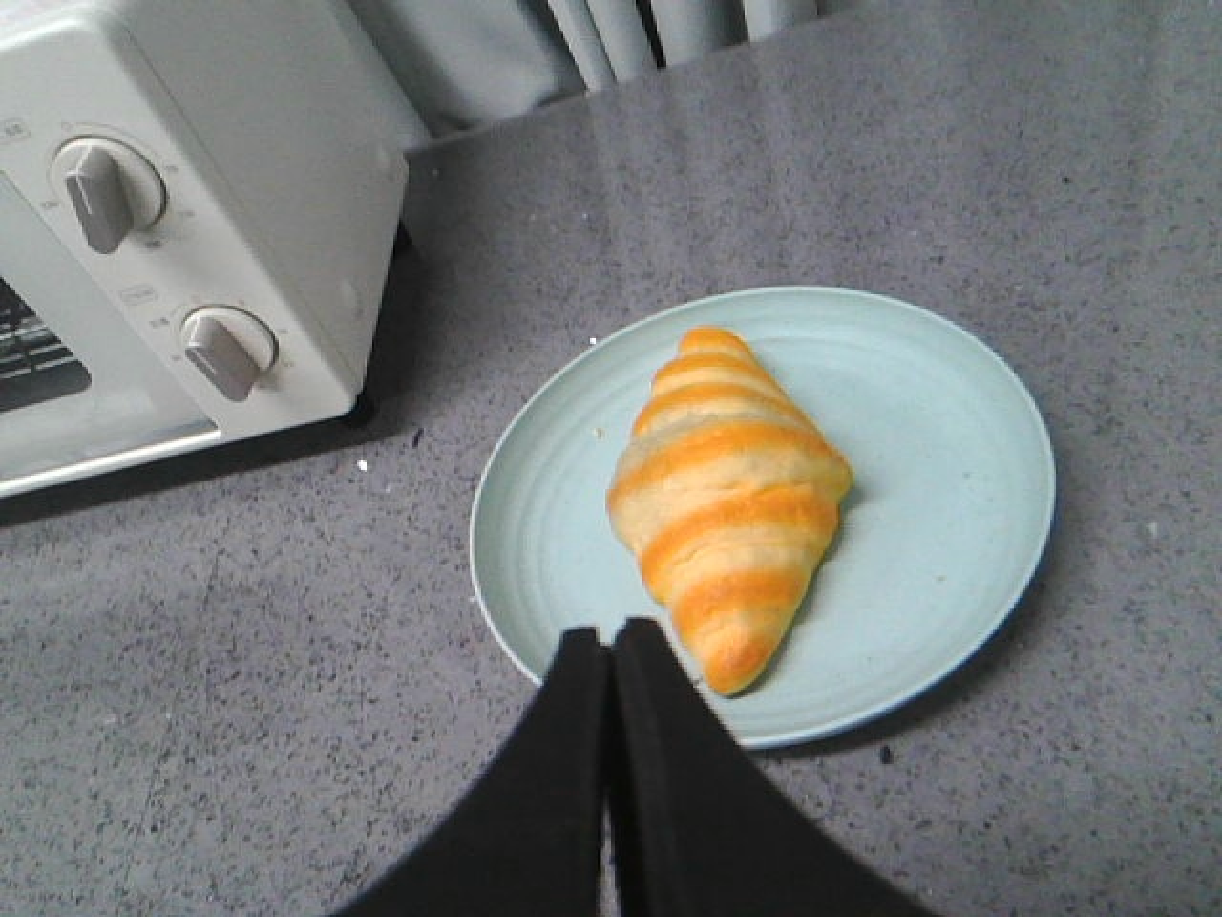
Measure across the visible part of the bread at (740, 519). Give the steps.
Physical size ≈ 7.7 cm
Endpoints: (618, 461), (821, 559)
Size in pixels = sqrt((821 - 618)^2 + (559 - 461)^2) = 225 px
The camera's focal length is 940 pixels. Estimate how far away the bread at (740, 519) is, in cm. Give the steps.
Distance = focal length * physical size / size in pixels = 940 * 7.7 / 225 = 32.2 cm
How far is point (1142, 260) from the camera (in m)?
0.384
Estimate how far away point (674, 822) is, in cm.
7.2
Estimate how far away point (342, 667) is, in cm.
35.5
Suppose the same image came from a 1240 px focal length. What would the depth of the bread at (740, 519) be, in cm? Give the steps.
Distance = focal length * physical size / size in pixels = 1240 * 7.7 / 225 = 42.4 cm
